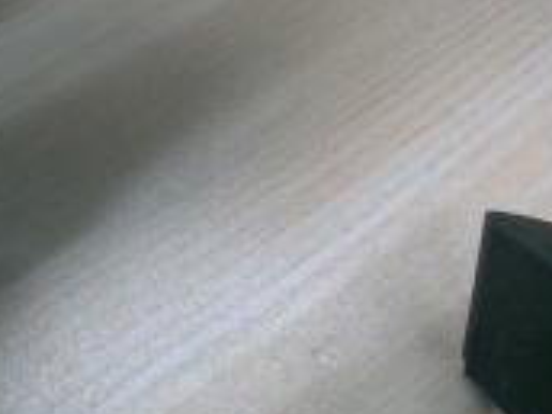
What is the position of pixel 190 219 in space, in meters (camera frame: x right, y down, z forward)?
(-0.014, 0.002, 0.115)

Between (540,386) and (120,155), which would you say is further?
(120,155)

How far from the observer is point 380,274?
0.382 feet

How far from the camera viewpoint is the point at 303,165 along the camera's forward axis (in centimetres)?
12.4

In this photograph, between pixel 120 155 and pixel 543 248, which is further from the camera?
pixel 120 155

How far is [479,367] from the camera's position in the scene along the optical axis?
0.106 meters

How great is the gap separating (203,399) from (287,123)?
5.2cm

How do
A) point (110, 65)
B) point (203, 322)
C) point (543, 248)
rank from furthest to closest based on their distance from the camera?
point (110, 65) > point (203, 322) > point (543, 248)

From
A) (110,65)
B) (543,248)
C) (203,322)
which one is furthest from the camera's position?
(110,65)

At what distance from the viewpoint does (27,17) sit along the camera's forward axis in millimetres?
130

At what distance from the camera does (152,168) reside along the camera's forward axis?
119mm

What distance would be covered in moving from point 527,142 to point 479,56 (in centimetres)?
2.0

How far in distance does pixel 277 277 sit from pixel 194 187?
0.021 metres

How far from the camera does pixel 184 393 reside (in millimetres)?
101

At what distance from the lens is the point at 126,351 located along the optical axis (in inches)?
4.03

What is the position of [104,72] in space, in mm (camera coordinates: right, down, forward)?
(-32, -25, 127)

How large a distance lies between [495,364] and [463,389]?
0.062ft

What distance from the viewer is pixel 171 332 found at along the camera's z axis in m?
0.105

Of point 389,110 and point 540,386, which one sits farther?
point 389,110

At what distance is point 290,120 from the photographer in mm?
128

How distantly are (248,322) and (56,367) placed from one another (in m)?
0.030

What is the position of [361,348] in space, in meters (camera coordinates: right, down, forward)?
(0.012, 0.021, 0.110)

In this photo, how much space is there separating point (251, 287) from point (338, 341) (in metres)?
0.015
